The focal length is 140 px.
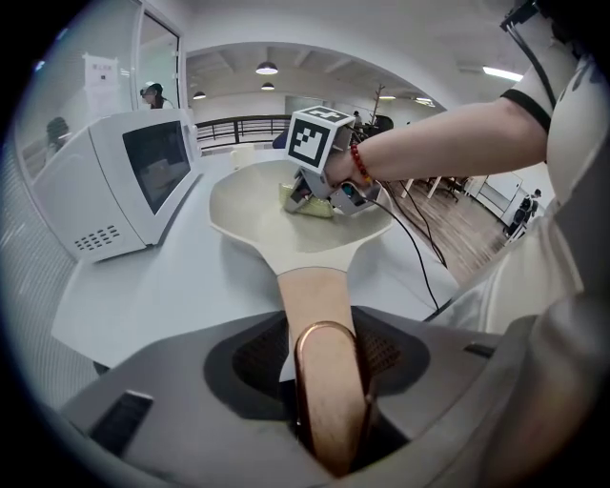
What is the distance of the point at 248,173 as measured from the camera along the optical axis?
10.94 inches

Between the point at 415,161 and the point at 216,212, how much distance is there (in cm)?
29.1

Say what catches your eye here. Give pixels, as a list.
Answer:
- pale wooden handle [316, 315]

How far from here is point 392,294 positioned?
0.643 ft

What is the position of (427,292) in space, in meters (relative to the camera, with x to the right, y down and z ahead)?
(0.198, 0.090, 0.201)

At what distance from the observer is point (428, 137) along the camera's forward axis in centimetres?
12.2

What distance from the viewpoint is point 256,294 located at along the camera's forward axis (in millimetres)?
179

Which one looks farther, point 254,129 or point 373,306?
point 254,129

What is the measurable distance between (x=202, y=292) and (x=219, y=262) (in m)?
0.05

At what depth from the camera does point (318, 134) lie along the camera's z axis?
149 millimetres

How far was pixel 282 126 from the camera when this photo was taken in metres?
3.06

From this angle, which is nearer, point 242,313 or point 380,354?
point 380,354

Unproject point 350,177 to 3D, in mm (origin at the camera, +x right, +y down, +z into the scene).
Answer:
(56, -93, 201)

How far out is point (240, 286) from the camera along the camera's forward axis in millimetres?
184

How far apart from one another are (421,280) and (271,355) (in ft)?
0.86

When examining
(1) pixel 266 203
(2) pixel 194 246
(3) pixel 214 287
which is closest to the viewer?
(3) pixel 214 287

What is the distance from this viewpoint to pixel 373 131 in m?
1.62

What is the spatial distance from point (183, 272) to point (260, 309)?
149 millimetres
